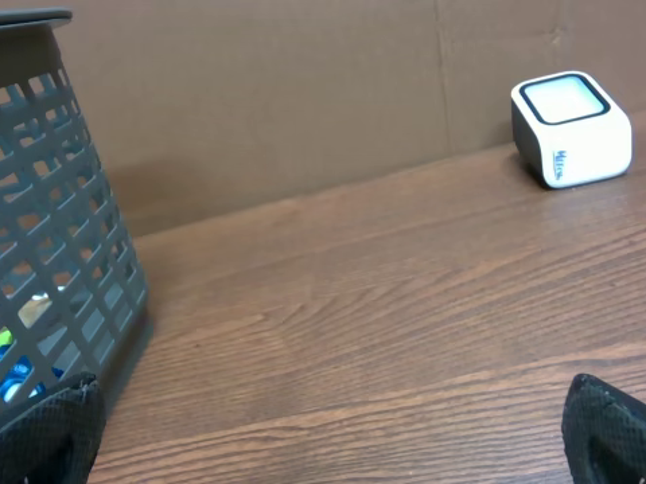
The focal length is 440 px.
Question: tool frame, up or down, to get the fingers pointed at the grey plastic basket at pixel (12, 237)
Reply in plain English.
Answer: In the gripper's frame, the vertical direction toward the grey plastic basket at pixel (12, 237) is down.

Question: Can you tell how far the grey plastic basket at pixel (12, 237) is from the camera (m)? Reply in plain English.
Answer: From the viewpoint of this photo, the grey plastic basket is 0.265 metres away.

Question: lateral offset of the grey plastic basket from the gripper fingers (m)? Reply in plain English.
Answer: Taken left-right from the claw, the grey plastic basket is located 0.192 metres to the left.

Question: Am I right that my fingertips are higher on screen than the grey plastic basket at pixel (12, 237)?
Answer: No.

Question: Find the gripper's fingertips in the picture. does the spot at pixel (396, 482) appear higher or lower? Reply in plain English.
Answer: The spot at pixel (396, 482) is lower in the picture.

